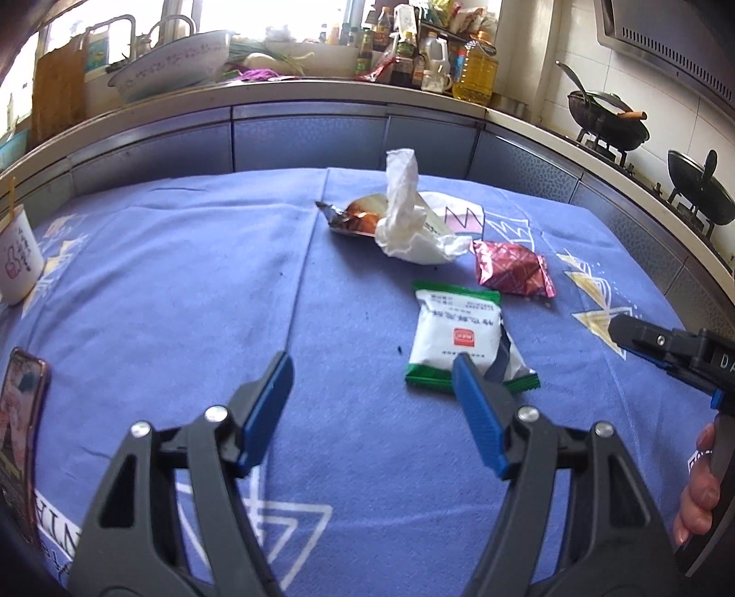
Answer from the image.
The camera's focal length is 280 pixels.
what is distance of the point at [451, 328] to the camera
A) 16.5 cm
B) 9.5 cm
A
From where the camera is, is the point at [233, 505] the more distant one compared to the point at [267, 477]?
A) No
B) Yes
A
Given the point at [228, 443] and the point at [267, 58], return the one farther from the camera.
A) the point at [267, 58]
B) the point at [228, 443]
A
the depth at the point at [381, 422]?
A) 29.8 cm
B) 13.6 cm
C) 65.5 cm
B
What's the distance from my viewpoint to the point at [497, 278]?
A) 21.3 cm
B) 10.7 cm
C) 42.1 cm
A
